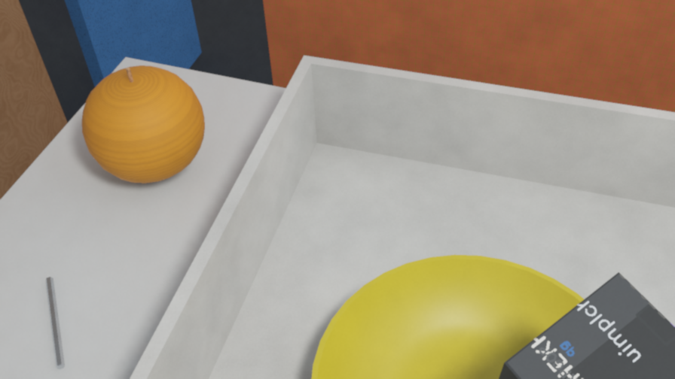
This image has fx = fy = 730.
The depth of the point at <263, 41> is 224.9 centimeters.
The z-distance from the camera to the point at <306, 6> is 89.2 centimeters.
A string stretched from the point at <645, 292> to the point at <306, 6> would measure 57.9 centimeters.
The point at <645, 292> sits 43.9 centimeters from the camera.
Along the camera's viewing axis, the point at <312, 196> is 50.2 centimeters out.
Of the point at <100, 143> and the point at <204, 266>, the one sitting further away is the point at <100, 143>.
